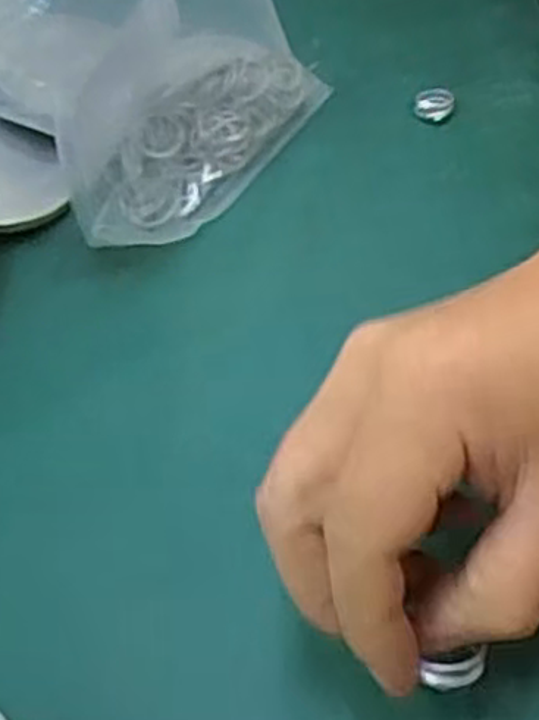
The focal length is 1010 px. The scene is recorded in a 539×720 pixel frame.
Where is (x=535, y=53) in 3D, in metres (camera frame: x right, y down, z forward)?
(0.120, -0.138, 0.447)

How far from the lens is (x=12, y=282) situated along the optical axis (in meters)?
0.388

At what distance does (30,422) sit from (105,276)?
6.7cm

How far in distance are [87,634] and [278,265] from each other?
15.0 cm

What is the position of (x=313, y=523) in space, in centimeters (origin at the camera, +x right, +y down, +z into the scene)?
(1.0, 3.9, 24.6)

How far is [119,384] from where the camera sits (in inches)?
13.76

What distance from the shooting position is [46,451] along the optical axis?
33.4 cm

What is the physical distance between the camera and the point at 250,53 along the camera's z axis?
41.7 centimetres

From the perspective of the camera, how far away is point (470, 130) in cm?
41.9

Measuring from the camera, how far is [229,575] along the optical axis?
0.983 feet

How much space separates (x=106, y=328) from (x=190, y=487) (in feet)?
0.251

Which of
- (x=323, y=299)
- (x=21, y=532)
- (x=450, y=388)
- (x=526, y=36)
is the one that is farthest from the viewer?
(x=526, y=36)

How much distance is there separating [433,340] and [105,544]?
0.433 feet

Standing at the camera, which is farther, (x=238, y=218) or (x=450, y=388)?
(x=238, y=218)

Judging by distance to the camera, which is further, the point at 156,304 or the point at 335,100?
the point at 335,100

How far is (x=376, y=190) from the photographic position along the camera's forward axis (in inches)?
15.72

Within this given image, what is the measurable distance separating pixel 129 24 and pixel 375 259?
0.134m

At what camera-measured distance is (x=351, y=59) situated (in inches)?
18.09

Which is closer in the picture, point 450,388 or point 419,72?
point 450,388

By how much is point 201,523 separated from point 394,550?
98mm

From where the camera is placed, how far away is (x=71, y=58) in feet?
1.266

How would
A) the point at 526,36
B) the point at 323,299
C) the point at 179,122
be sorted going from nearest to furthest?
1. the point at 323,299
2. the point at 179,122
3. the point at 526,36

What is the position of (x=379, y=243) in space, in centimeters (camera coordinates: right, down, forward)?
(4.2, -4.4, 37.9)
